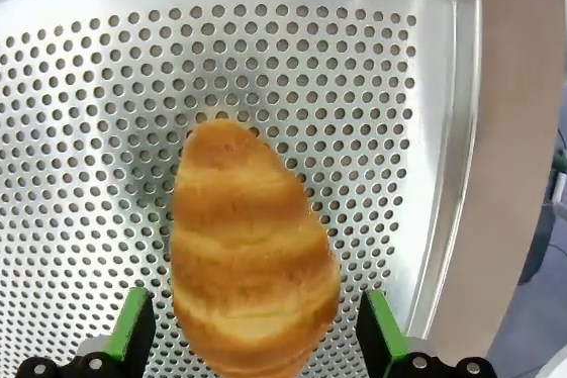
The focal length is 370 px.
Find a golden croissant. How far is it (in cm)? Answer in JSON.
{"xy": [251, 258], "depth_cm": 12.0}
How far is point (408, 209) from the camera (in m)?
0.168
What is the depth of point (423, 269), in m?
0.181
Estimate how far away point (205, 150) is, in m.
0.123
